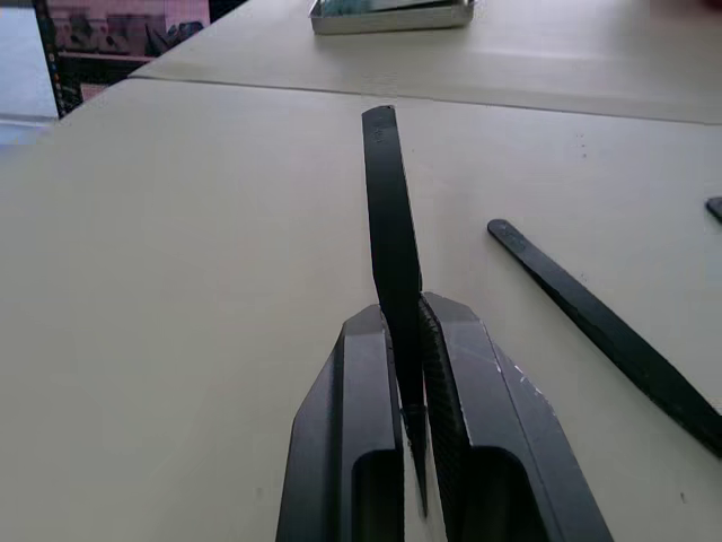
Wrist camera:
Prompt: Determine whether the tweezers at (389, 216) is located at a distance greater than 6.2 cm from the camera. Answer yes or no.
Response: yes

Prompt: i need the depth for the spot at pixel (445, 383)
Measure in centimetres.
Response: The spot at pixel (445, 383) sits about 6.7 cm away.

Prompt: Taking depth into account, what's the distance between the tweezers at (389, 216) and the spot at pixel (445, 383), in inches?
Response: Straight line: 2.4 in.

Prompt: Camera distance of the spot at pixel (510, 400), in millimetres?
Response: The spot at pixel (510, 400) sits about 64 mm away.

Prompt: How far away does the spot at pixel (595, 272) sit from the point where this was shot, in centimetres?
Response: The camera is 13.4 cm from the spot at pixel (595, 272).

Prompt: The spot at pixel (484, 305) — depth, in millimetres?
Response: The camera is 128 mm from the spot at pixel (484, 305).

